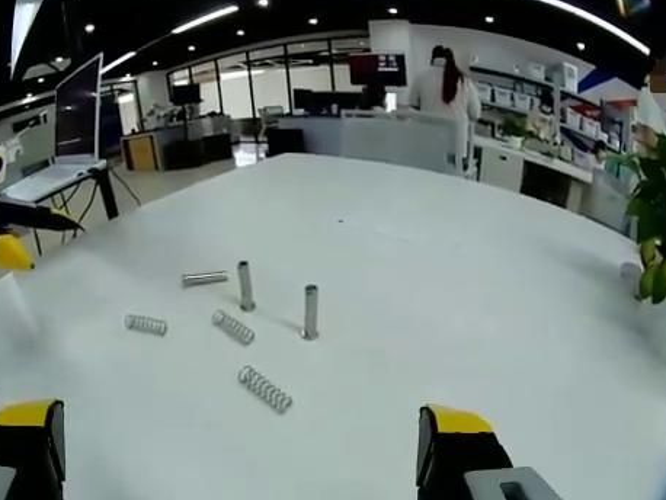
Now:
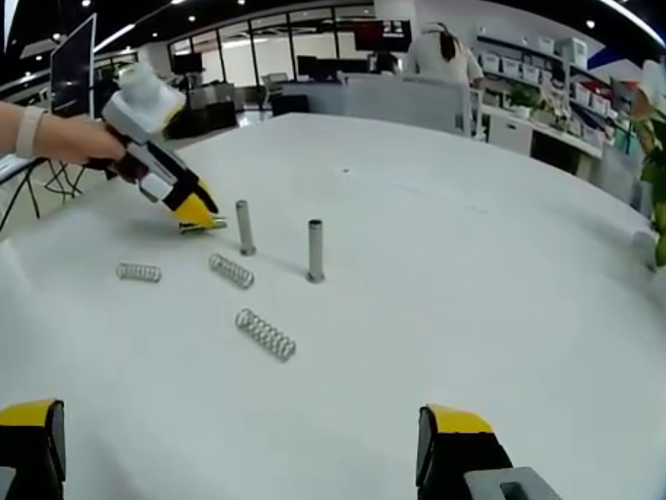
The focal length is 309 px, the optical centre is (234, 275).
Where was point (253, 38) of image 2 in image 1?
[251, 69]
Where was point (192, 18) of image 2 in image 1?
[192, 47]
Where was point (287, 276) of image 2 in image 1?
[284, 334]
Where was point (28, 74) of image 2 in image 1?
[29, 96]
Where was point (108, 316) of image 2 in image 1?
[118, 366]
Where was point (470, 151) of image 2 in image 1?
[462, 192]
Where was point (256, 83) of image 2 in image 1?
[252, 115]
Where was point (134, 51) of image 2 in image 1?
[134, 79]
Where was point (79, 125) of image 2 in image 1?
moved
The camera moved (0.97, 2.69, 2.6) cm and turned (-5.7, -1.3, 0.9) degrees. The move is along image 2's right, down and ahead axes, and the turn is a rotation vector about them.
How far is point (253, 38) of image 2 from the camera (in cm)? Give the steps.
Same point in image 1: (251, 69)
Lens distortion: too large to triangulate
Depth ≈ 464.2 cm
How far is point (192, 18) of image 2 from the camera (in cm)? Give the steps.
Same point in image 1: (192, 47)
Lens distortion: too large to triangulate
Depth ≈ 447.0 cm
